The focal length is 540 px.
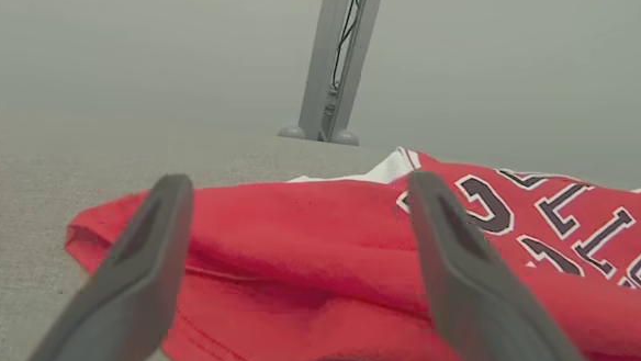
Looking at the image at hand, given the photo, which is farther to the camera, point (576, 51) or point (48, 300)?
point (576, 51)

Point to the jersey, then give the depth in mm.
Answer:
(308, 260), 239 mm

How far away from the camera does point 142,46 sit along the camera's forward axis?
65.0 centimetres

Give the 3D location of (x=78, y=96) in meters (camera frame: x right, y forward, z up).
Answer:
(-0.308, 0.676, 0.108)

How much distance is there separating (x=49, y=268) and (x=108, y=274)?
20.1 centimetres

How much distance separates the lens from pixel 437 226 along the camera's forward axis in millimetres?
92

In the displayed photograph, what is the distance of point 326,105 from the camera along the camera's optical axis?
72.6 centimetres

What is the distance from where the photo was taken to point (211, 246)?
25.6 cm

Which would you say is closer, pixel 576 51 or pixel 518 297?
pixel 518 297

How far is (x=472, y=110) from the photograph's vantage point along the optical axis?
29.17 inches

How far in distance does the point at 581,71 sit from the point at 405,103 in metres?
0.239

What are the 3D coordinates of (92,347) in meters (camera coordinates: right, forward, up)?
(-0.029, 0.070, -0.022)

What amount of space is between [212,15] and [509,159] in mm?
460

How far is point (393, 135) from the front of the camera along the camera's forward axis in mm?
755

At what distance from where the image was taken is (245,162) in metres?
0.385

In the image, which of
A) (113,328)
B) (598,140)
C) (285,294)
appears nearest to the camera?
(113,328)

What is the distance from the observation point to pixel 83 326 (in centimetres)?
7.2

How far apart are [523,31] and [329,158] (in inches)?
15.91
